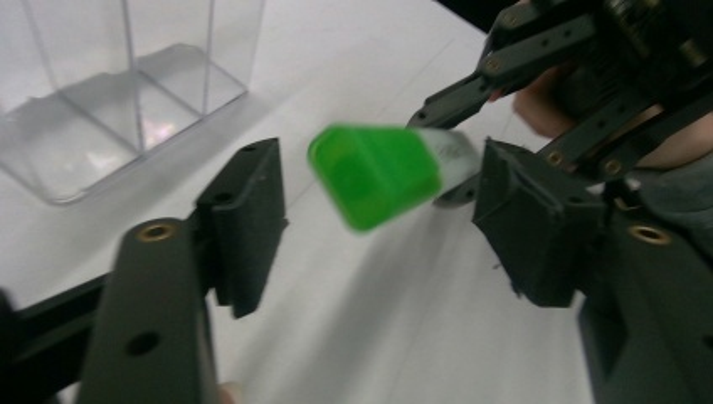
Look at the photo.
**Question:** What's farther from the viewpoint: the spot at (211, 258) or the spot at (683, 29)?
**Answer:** the spot at (683, 29)

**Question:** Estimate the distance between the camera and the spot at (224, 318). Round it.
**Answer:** 15 cm

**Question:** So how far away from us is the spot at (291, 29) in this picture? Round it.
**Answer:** 30 cm

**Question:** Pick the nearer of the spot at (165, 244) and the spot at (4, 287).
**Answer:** the spot at (165, 244)

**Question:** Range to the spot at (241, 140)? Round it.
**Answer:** 21 cm

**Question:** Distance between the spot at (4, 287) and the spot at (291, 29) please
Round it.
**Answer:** 25 cm

